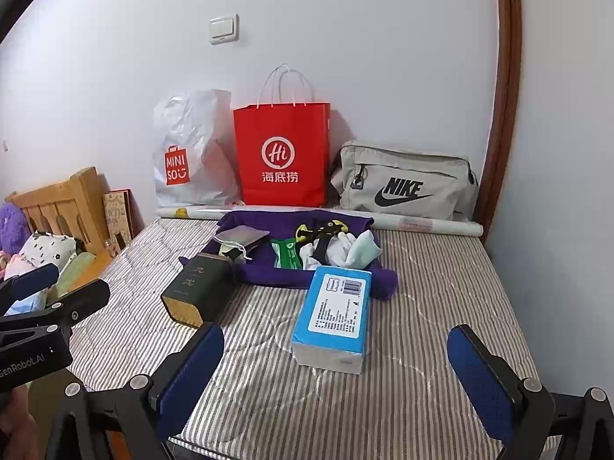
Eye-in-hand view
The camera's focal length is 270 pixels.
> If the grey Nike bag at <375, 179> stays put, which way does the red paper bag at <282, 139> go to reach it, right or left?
right
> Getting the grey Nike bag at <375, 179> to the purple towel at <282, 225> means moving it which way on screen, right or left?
left
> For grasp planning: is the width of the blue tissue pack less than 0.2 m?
yes
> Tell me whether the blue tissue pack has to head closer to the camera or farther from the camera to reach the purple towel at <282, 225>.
farther
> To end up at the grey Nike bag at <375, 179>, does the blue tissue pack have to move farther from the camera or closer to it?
farther
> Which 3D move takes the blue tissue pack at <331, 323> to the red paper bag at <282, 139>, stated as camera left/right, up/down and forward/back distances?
left: 0.124 m, then up: 0.359 m, then forward: 0.276 m
